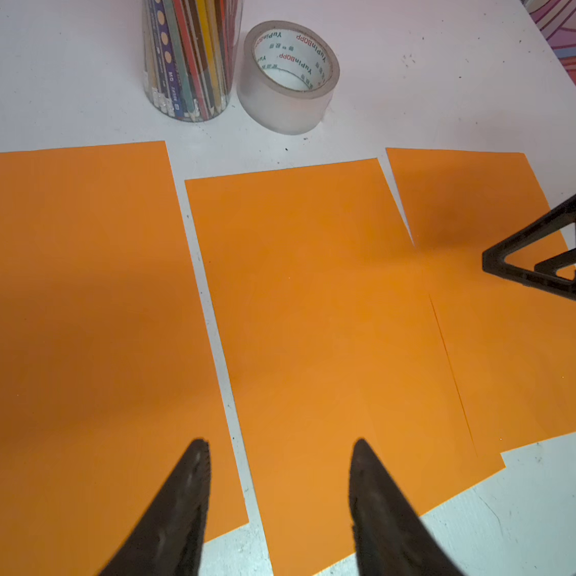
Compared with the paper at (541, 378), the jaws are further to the left in the image.
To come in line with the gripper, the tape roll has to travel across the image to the left.
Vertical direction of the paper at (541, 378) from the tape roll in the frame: down
